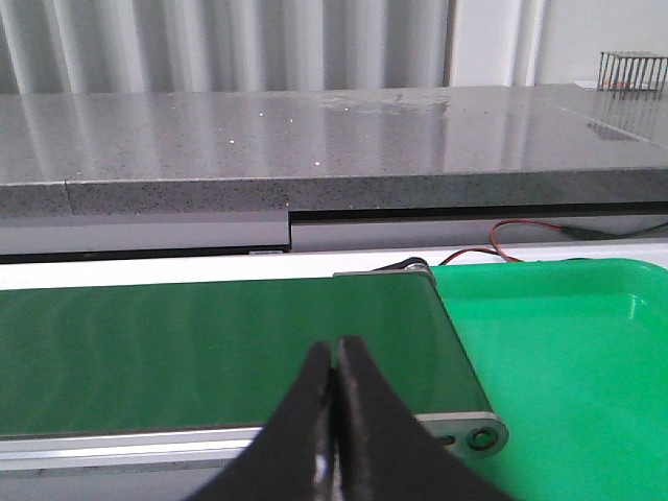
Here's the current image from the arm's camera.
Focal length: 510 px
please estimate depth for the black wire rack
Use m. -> 1.019
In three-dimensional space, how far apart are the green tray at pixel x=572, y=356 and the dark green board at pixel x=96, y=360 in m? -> 0.346
